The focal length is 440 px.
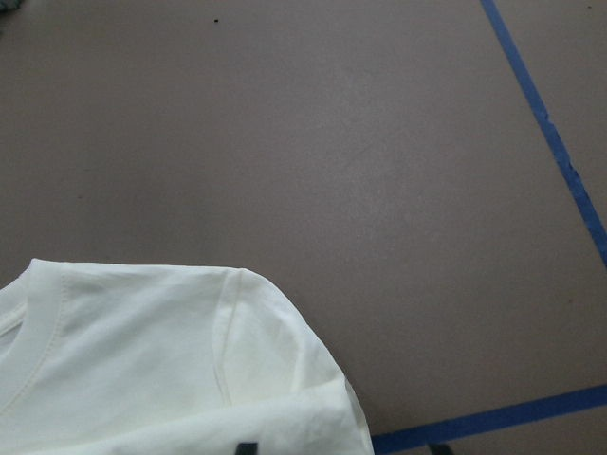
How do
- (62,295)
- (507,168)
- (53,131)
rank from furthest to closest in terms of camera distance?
(53,131) → (507,168) → (62,295)

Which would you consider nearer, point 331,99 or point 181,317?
point 181,317

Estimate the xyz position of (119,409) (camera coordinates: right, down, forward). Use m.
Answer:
(-0.104, 0.103, 0.246)

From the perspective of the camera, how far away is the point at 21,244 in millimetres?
288

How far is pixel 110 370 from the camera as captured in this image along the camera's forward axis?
10.01 inches

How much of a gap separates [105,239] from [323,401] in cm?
17.6

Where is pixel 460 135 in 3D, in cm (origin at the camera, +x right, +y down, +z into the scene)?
(10.8, -6.3, 30.4)

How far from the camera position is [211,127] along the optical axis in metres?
0.316

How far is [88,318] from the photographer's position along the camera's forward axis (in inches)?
10.50

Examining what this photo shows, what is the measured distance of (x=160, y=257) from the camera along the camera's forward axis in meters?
0.281

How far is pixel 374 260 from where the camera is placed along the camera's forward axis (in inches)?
10.76

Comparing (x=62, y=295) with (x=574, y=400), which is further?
(x=62, y=295)

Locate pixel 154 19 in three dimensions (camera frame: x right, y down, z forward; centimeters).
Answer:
(-12.3, -16.9, 35.8)

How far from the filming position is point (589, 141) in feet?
0.976

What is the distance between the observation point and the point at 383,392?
0.244 metres

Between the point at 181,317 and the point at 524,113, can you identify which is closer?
the point at 181,317

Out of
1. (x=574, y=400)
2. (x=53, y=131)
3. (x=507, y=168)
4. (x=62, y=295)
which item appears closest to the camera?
(x=574, y=400)

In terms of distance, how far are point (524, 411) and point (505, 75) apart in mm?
230

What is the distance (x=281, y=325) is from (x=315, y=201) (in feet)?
0.279

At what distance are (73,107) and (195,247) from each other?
15.3 cm

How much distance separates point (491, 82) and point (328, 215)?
15.9 cm

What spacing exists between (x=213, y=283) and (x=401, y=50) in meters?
0.223

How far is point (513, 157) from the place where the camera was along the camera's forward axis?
0.970 ft
